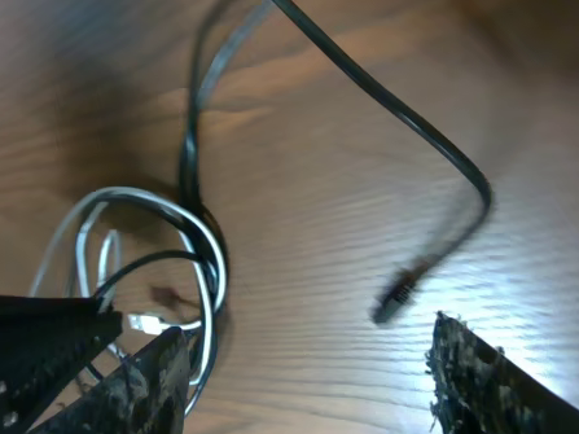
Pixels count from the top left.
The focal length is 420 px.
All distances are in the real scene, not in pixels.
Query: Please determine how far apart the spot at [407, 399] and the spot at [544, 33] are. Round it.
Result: Roughly 18 cm
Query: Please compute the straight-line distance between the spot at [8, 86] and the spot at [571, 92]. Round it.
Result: Roughly 36 cm
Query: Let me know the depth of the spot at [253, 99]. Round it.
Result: Roughly 21 cm
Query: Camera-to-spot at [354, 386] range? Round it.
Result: Roughly 23 cm
